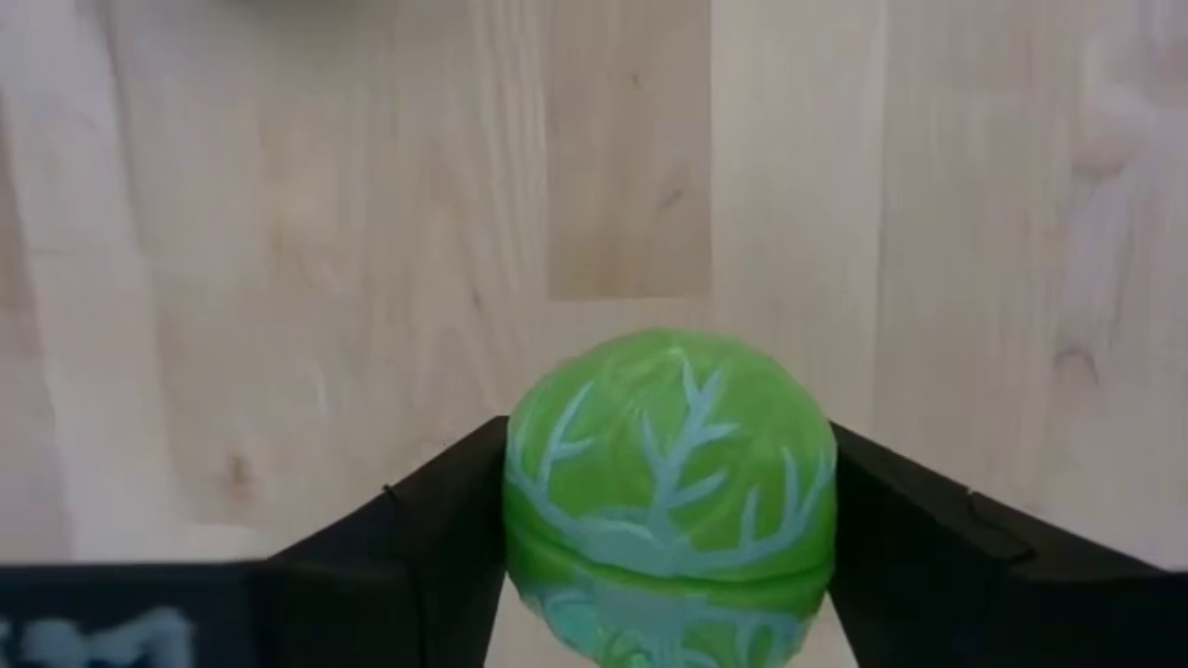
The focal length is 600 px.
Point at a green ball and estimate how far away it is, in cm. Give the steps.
Position in the image: (669, 487)
Opposite edges: (503, 498), (836, 498)
Size in the image = 836 - 503 = 333 px
True size: about 4.5 cm
Distance from the camera = focal length * true size / size in the image = 600 * 4.5 / 333 = 8.1 cm
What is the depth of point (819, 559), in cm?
7.8
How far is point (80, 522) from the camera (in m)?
0.225
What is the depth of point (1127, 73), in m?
0.154
